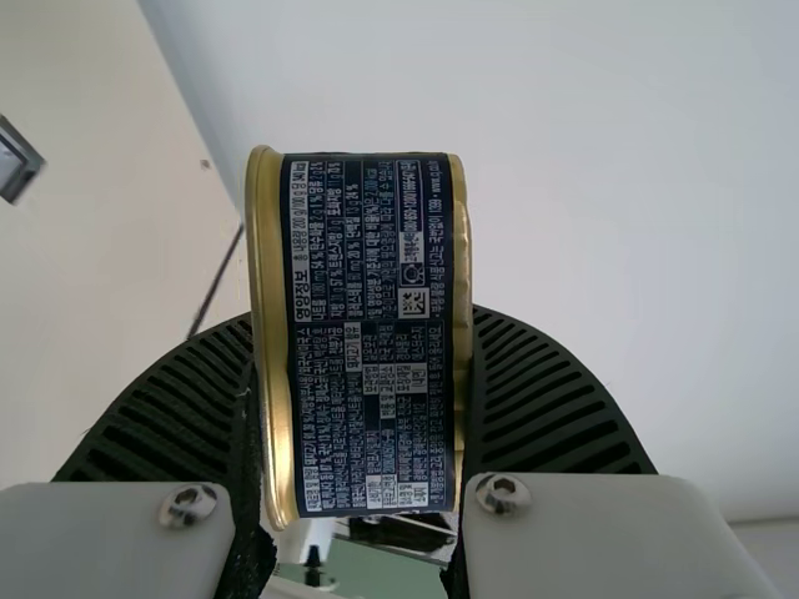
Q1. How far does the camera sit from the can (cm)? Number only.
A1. 10.1

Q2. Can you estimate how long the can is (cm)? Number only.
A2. 8.0

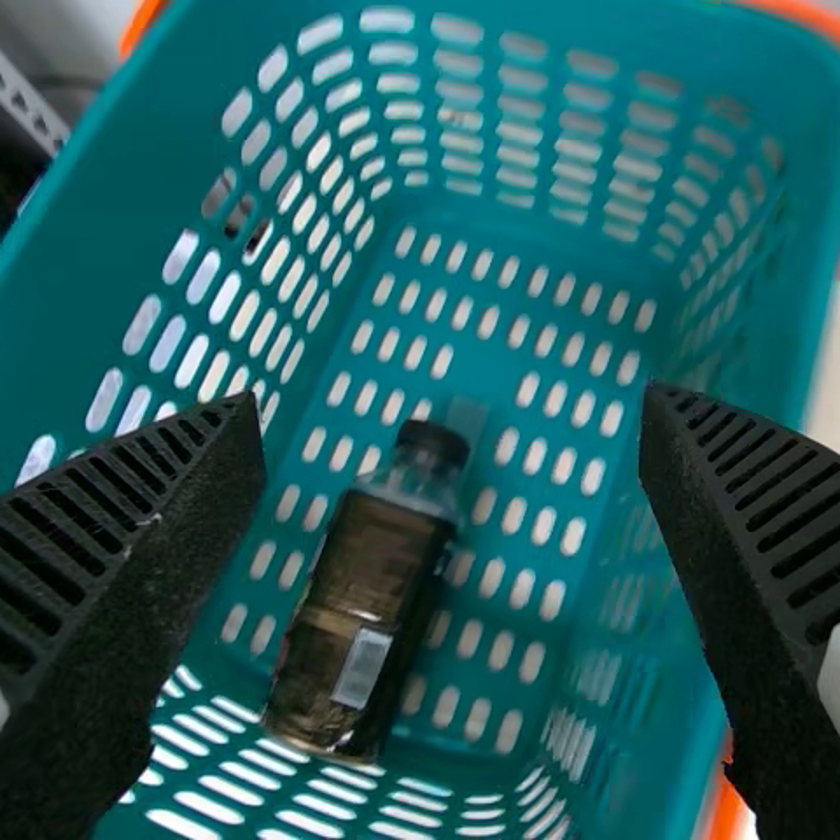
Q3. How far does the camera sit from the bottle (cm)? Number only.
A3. 31.6

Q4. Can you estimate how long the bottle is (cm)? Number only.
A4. 16.4

